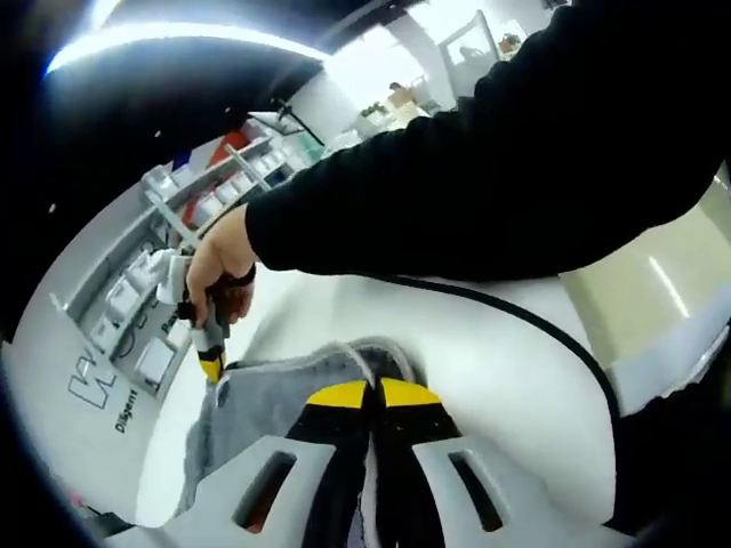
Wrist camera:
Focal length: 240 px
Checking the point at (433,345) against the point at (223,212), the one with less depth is the point at (433,345).
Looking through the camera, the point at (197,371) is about 48.2 centimeters away.
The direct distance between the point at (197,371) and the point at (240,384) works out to 41.0 centimeters.
